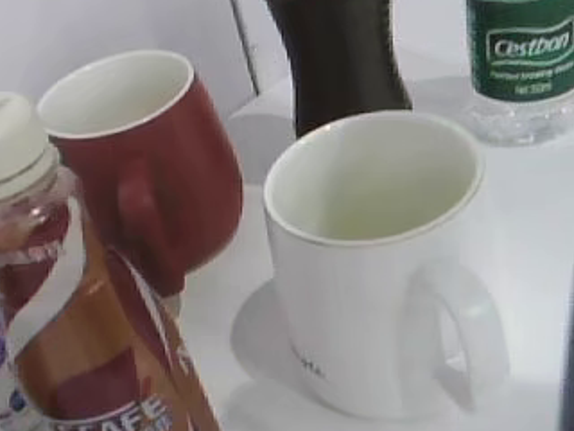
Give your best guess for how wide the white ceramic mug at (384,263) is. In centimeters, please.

Around 7.6 centimeters

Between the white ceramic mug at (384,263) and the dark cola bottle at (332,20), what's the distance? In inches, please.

Around 6.3 inches

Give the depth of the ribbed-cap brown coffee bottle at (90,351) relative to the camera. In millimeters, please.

Around 277 millimeters

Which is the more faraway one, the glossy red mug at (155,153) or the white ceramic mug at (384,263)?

The glossy red mug

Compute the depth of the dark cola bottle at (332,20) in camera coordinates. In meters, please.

Around 0.401 meters

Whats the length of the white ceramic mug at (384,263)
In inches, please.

Around 4.7 inches

